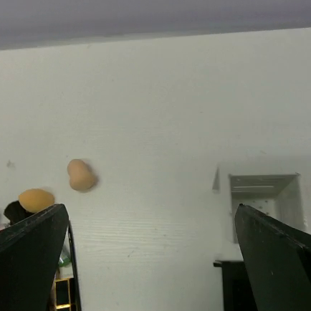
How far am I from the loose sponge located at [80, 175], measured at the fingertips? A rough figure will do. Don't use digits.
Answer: thirty-two centimetres
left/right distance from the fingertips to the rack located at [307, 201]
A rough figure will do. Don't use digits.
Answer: right by seventeen centimetres
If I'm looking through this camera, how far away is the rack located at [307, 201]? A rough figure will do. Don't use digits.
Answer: twenty-nine centimetres
